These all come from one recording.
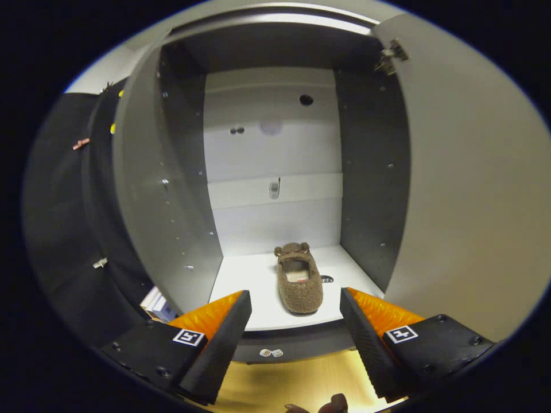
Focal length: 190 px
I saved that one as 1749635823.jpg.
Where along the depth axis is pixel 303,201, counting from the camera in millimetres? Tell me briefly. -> Somewhere near 467 millimeters.
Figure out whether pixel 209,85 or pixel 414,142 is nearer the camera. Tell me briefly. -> Pixel 414,142.
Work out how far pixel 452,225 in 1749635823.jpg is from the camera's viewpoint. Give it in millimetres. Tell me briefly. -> Close to 130 millimeters.
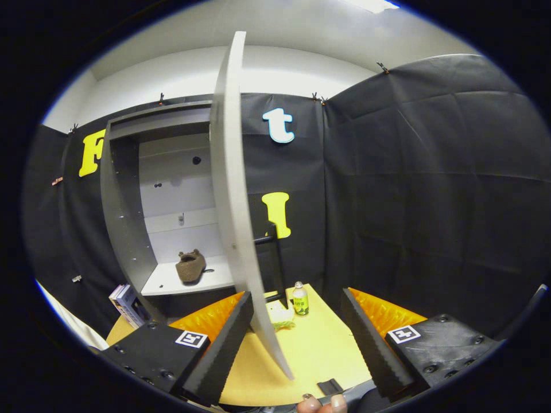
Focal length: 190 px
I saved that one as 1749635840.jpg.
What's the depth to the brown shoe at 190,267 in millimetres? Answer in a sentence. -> It's roughly 520 millimeters from the lens.
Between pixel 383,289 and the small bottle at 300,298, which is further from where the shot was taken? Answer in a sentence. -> I think pixel 383,289.
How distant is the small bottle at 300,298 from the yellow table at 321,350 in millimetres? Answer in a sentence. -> I'd say 253 millimeters.
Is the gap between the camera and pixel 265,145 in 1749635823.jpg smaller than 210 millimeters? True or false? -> False
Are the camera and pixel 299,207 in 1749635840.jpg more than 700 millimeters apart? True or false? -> True
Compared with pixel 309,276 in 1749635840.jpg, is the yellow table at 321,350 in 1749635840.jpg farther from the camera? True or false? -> False
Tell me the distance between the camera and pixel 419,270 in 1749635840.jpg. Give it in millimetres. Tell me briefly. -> Approximately 602 millimeters.
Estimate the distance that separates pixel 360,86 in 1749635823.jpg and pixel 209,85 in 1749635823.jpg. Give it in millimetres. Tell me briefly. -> Best guess: 357 millimeters.
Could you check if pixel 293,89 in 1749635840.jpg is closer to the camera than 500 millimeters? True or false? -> False
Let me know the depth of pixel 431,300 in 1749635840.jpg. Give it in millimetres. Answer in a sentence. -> I'd estimate 510 millimeters.
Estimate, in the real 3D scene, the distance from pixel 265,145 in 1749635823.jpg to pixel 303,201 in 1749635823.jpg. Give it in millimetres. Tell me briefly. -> 181 millimeters or so.
